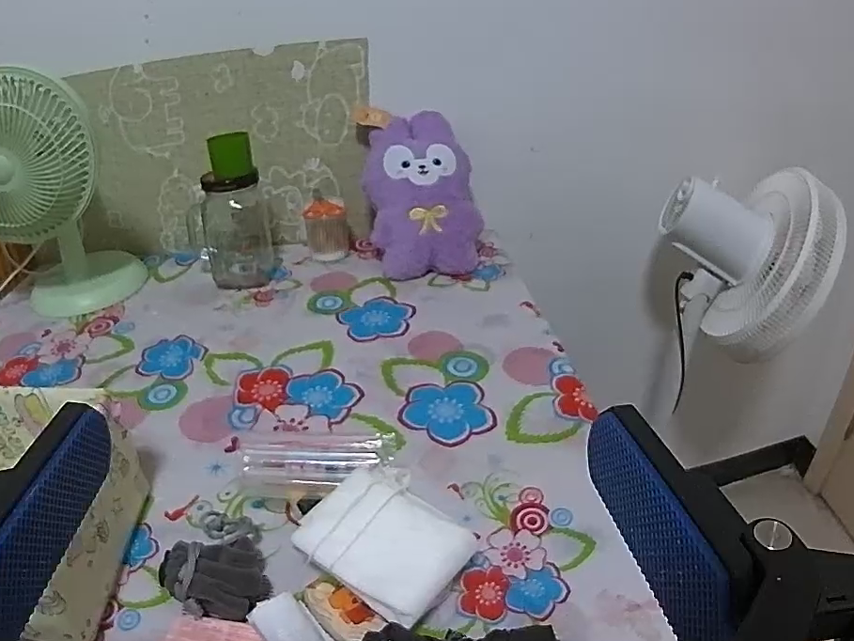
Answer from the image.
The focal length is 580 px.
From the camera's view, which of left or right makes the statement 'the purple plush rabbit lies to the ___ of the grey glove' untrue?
left
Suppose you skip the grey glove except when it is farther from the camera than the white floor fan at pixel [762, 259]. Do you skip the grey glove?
yes
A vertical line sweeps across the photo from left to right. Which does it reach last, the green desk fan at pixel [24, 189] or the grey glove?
the grey glove
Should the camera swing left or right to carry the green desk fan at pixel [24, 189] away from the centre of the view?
right
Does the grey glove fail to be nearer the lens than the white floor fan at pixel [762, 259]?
no
